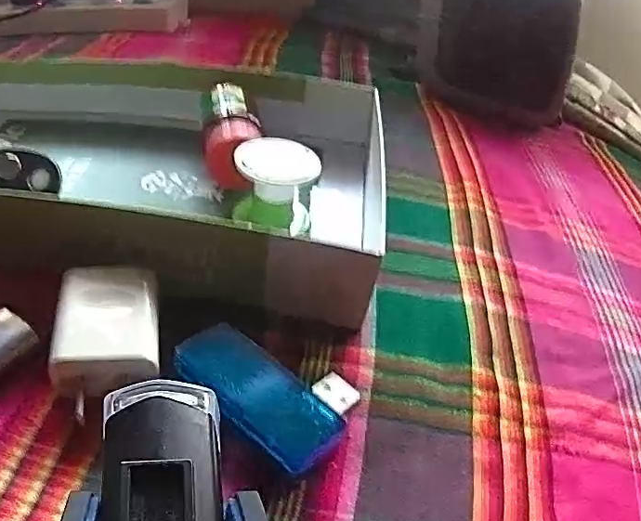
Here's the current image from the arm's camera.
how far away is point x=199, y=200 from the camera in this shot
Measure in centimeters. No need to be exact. 25 centimeters.
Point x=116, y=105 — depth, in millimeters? 308 millimeters.
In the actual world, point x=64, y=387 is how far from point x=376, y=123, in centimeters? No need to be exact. 19 centimeters.
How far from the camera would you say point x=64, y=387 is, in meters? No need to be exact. 0.15 meters.
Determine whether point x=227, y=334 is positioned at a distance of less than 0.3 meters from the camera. Yes.
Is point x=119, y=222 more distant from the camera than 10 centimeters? Yes.
